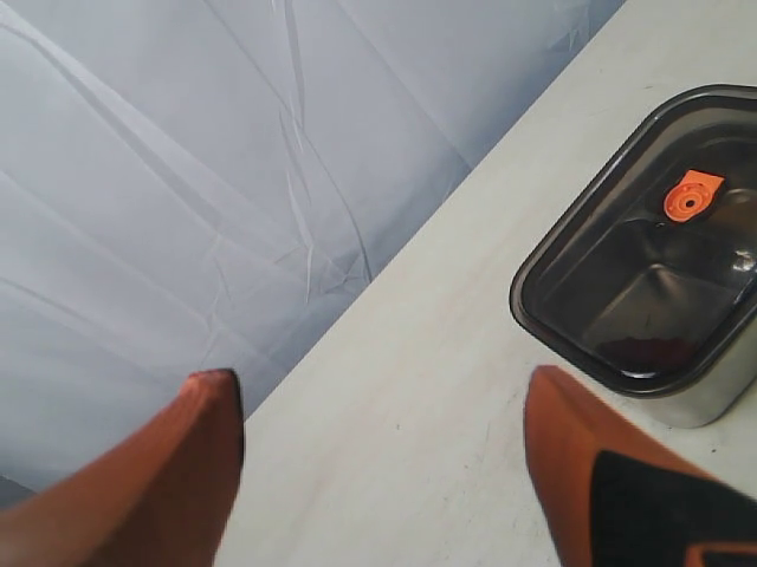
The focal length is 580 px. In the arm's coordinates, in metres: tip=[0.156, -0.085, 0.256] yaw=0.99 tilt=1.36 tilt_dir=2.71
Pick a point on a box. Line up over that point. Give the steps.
Box: pixel (710, 401)
Spot straight below the gripper: below the image
Gap right in the image ≈ 0.057 m
Gap up in the image ≈ 0.140 m
Image right, in the arm's axes = (cos(yaw), sin(yaw)) = (cos(0.99), sin(0.99)) = (0.549, 0.836)
Image up, in the arm's axes = (-sin(yaw), cos(yaw)) = (-0.836, 0.549)
Move = gap right · image right + gap up · image up = 0.057 · (0.549, 0.836) + 0.140 · (-0.836, 0.549) = (-0.086, 0.125) m
New position = tip + move = (0.156, -0.085) + (-0.086, 0.125) = (0.070, 0.040) m
Distance to move = √((-0.086)² + 0.125²) = 0.152 m
Lined up to begin with (within 0.02 m)? 0.152 ≥ 0.02, so no
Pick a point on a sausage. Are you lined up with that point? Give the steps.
Sausage: pixel (644, 352)
Spot straight below the gripper: below the image
Gap right in the image ≈ 0.037 m
Gap up in the image ≈ 0.191 m
Image right, in the arm's axes = (cos(yaw), sin(yaw)) = (cos(0.99), sin(0.99)) = (0.549, 0.836)
Image up, in the arm's axes = (-sin(yaw), cos(yaw)) = (-0.836, 0.549)
Move = gap right · image right + gap up · image up = 0.037 · (0.549, 0.836) + 0.191 · (-0.836, 0.549) = (-0.139, 0.136) m
New position = tip + move = (0.156, -0.085) + (-0.139, 0.136) = (0.017, 0.051) m
Distance to move = √((-0.139)² + 0.136²) = 0.194 m
Lined up (within 0.02 m)? 0.194 ≥ 0.02, so no
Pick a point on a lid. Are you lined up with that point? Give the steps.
Lid: pixel (590, 235)
Spot straight below the gripper: below the image
Gap right in the image ≈ 0.044 m
Gap up in the image ≈ 0.290 m
Image right, in the arm's axes = (cos(yaw), sin(yaw)) = (cos(0.99), sin(0.99)) = (0.549, 0.836)
Image up, in the arm's axes = (-sin(yaw), cos(yaw)) = (-0.836, 0.549)
Move = gap right · image right + gap up · image up = 0.044 · (0.549, 0.836) + 0.290 · (-0.836, 0.549) = (-0.218, 0.196) m
New position = tip + move = (0.156, -0.085) + (-0.218, 0.196) = (-0.062, 0.111) m
Distance to move = √((-0.218)² + 0.196²) = 0.293 m
Lined up (within 0.02 m)? 0.293 ≥ 0.02, so no
